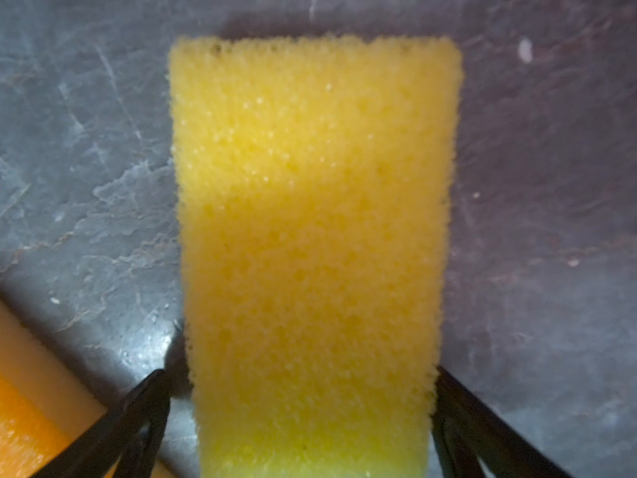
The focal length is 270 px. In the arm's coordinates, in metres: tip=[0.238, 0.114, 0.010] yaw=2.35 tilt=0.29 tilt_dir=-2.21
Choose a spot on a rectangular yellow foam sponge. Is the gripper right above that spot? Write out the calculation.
Rectangular yellow foam sponge: at (5, 407)
Spot straight below the gripper: (291, 381)
Gap right in the image ≈ -0.081 m
Gap up in the image ≈ 0.007 m (as if seen from straight overhead; perspective puts the point's pixel below the landing spot)
Image right, in the arm's axes = (cos(yaw), sin(yaw)) = (cos(2.35), sin(2.35)) = (-0.703, 0.711)
Image up, in the arm's axes = (-sin(yaw), cos(yaw)) = (-0.711, -0.703)
Move = gap right · image right + gap up · image up = -0.081 · (-0.703, 0.711) + 0.007 · (-0.711, -0.703) = (0.052, -0.063) m
New position = tip + move = (0.238, 0.114) + (0.052, -0.063) = (0.290, 0.051) m
Length of the move = √(0.052² + (-0.063)²) = 0.082 m
Lined up (within 0.02 m)? 0.082 ≥ 0.02, so no
